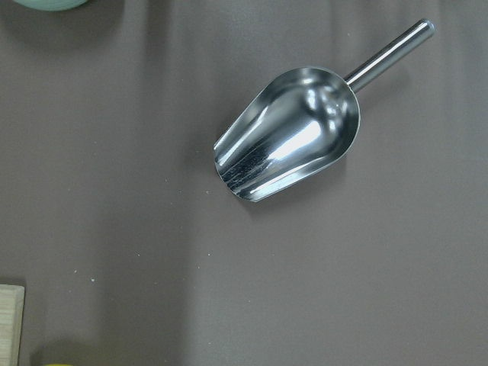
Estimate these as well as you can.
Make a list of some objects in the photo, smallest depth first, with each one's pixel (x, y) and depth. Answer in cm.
- light wooden block: [11, 296]; 33.8 cm
- metal scoop: [306, 119]; 34.2 cm

